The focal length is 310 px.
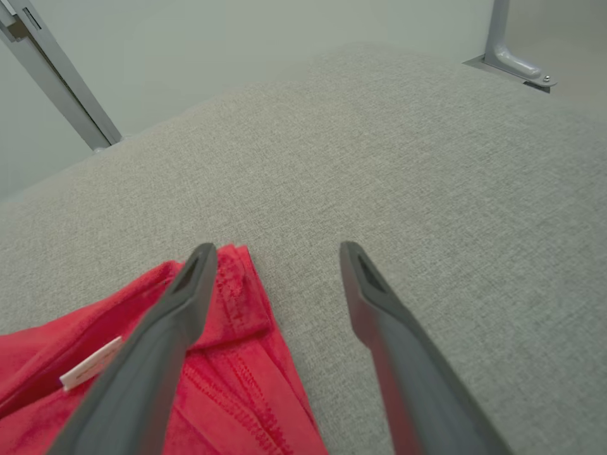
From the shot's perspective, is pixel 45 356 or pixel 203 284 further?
pixel 45 356

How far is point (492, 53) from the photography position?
863 millimetres

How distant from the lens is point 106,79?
1.840 feet

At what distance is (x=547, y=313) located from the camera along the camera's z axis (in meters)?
0.152

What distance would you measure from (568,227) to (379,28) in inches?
28.14

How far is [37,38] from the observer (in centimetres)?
47.3

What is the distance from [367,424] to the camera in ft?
0.435

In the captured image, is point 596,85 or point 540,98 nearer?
point 540,98

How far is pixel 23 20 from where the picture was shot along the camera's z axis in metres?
0.451

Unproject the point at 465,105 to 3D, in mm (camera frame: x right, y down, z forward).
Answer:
(127, -96, 260)

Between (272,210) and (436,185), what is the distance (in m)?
0.105

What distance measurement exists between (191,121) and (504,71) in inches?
34.63

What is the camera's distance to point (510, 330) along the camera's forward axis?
0.149 m

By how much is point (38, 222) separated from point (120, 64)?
0.447 metres

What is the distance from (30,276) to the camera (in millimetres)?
207

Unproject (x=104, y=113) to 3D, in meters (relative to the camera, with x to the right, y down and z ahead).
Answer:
(-0.410, -0.237, 0.597)

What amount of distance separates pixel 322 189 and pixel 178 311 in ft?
0.513

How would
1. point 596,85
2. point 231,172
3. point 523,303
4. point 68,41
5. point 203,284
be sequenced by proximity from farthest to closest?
point 596,85 > point 68,41 > point 231,172 > point 523,303 > point 203,284

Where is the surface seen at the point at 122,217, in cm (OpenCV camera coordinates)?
(-14.3, -0.8, 23.2)

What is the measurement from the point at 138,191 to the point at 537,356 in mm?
278

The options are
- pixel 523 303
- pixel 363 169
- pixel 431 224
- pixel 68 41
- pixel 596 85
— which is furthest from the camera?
pixel 596 85

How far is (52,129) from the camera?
56.9 centimetres

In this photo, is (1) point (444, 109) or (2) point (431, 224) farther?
(1) point (444, 109)
